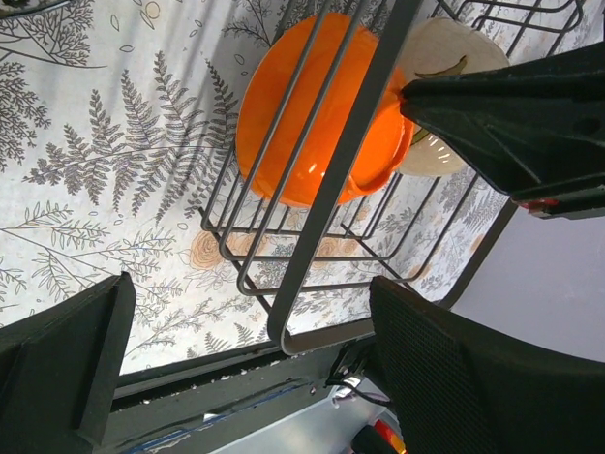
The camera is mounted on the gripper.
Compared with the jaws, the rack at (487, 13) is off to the right.
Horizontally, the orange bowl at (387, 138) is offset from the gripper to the right.
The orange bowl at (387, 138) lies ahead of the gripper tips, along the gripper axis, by 3.9 inches.
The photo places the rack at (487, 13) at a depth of 14.5 inches.
